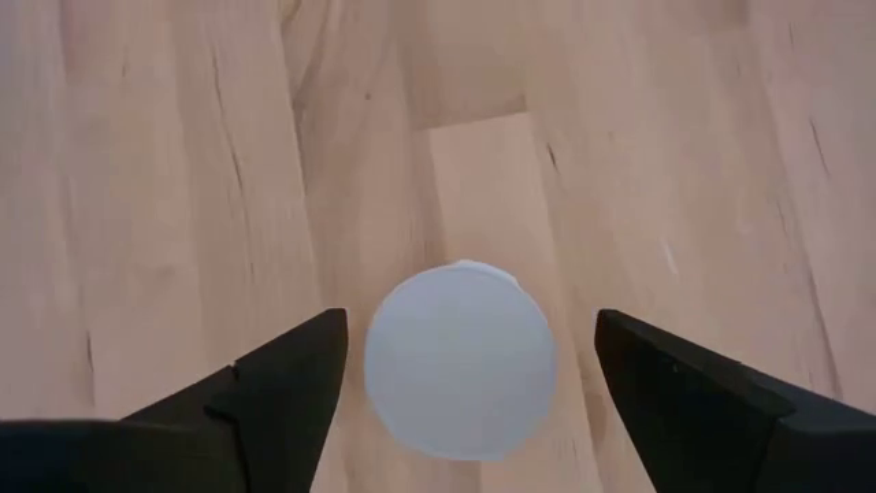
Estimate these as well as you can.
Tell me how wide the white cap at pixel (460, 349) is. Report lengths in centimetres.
4.3 centimetres

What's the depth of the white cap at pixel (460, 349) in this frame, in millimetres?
101 millimetres

